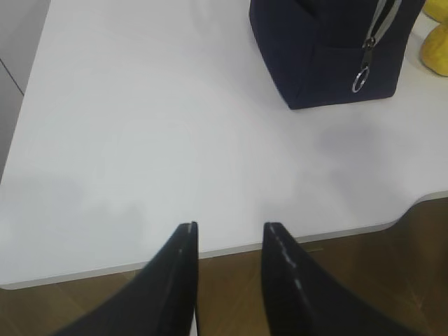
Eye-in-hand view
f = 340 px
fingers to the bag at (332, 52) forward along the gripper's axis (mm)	289
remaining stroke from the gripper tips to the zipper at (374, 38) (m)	0.289
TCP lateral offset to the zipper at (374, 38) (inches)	6.1 to the right
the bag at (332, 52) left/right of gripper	right
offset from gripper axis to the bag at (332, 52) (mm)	113 to the right, 44 up
